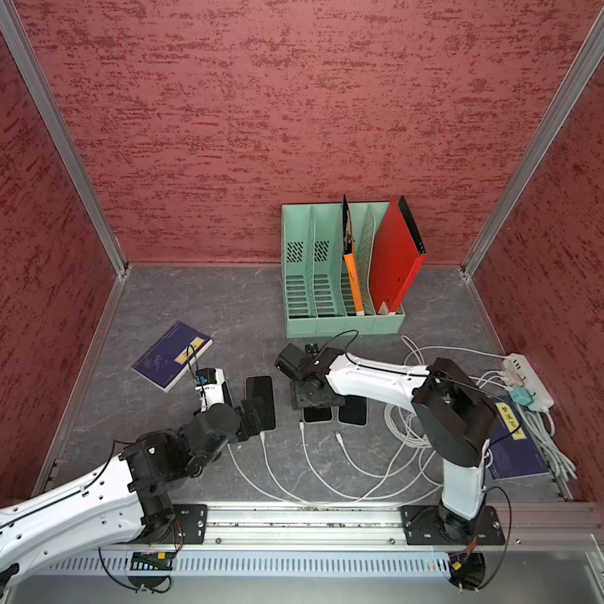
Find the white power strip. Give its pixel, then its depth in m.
(542, 400), 0.900 m
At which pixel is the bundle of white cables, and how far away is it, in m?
(495, 384), 0.924 m
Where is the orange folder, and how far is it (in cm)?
(347, 230), 90.0 cm
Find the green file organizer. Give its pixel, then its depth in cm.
(318, 295), 115.4 cm
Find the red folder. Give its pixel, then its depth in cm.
(393, 252), 99.7 cm
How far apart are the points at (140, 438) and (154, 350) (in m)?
0.48
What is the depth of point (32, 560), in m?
0.50
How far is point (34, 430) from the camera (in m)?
0.85
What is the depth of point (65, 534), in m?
0.54
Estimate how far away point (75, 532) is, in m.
0.56
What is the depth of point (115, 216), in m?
1.12
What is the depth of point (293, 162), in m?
0.97
